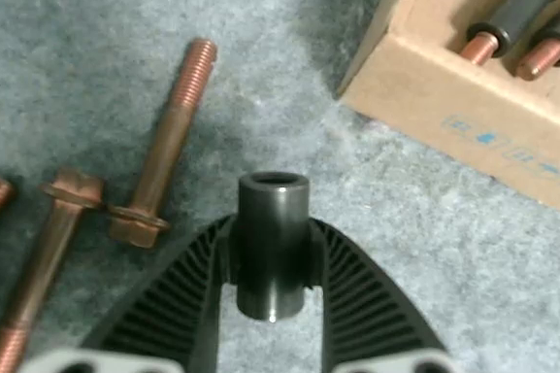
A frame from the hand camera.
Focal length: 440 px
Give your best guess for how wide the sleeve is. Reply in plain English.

Around 22 mm, I'd say.

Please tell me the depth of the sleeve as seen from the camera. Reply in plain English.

Around 109 mm.

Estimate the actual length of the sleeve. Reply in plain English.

39 mm or so.

